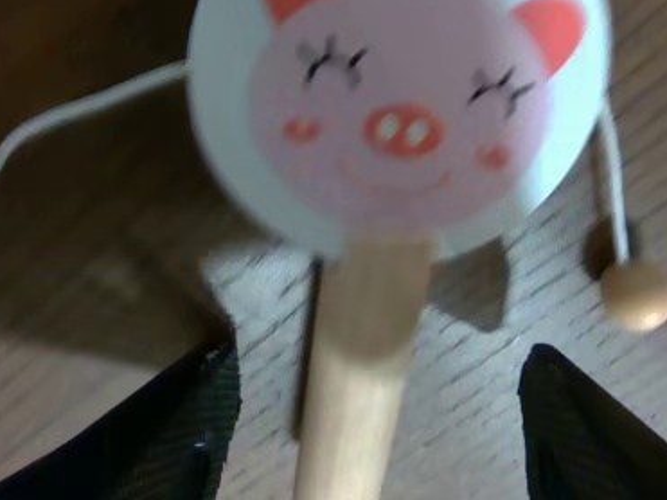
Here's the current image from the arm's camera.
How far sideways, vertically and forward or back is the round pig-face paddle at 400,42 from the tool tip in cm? 0.3 cm to the right, 5.8 cm up and 0.9 cm back in the gripper frame.
